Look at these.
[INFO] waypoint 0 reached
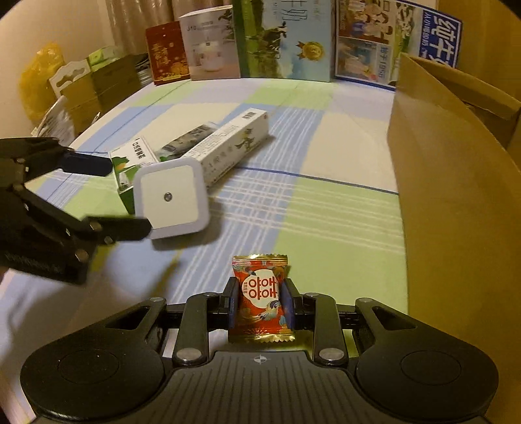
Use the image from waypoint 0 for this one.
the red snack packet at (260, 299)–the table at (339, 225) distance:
11 cm
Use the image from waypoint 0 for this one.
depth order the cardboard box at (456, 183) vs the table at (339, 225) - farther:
The table
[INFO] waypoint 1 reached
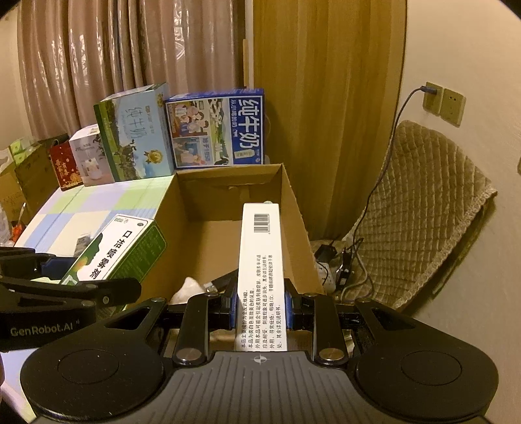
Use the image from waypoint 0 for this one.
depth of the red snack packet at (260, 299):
13 cm
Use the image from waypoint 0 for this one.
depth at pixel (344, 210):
22 cm
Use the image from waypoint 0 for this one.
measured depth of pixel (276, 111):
36 cm
